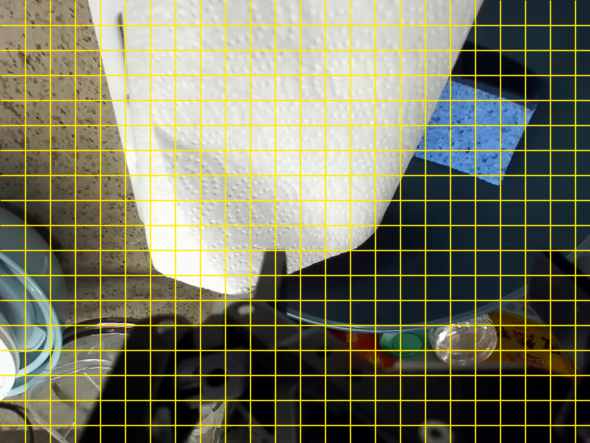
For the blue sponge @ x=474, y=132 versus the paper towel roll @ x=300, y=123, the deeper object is the blue sponge.
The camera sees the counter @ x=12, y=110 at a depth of 394 mm.
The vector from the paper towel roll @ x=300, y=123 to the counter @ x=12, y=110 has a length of 301 mm.
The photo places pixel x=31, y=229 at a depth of 421 mm.
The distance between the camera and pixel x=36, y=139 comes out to 408 mm.
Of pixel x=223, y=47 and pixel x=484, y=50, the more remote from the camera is pixel x=484, y=50.
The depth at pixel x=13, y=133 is 405 mm.
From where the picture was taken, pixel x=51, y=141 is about 408 mm away.
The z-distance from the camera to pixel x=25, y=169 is 423 mm.
